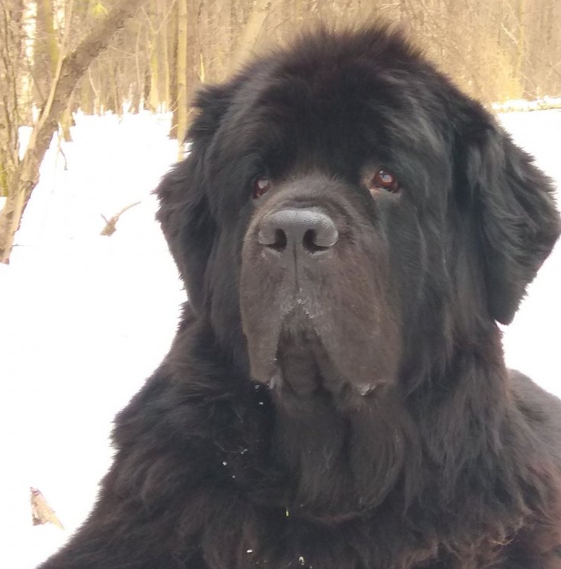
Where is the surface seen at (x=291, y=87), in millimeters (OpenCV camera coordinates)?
(35, -614, 2269)

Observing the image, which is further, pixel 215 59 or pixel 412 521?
pixel 215 59

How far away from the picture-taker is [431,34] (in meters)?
7.92

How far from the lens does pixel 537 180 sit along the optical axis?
2.47 meters

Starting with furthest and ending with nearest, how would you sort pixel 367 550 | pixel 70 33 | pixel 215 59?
pixel 215 59 > pixel 70 33 > pixel 367 550

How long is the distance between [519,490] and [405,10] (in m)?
6.86

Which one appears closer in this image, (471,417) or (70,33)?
(471,417)

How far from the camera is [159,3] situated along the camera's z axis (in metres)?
11.4

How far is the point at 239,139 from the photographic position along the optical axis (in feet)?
7.75

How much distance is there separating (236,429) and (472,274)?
909 mm

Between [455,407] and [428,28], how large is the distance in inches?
264

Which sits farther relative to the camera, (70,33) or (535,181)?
(70,33)

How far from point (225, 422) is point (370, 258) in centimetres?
70

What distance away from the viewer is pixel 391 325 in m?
2.16

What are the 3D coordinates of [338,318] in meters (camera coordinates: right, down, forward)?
(0.16, 0.09, 1.98)

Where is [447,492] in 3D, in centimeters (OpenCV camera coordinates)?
(51, 63, 221)

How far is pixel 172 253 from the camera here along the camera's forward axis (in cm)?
264

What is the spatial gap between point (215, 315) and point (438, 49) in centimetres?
616

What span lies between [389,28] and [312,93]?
19.4 inches

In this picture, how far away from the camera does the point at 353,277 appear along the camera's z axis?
198 cm

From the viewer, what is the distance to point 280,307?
199 cm

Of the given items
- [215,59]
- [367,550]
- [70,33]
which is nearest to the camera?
[367,550]

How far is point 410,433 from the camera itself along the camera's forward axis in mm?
2268
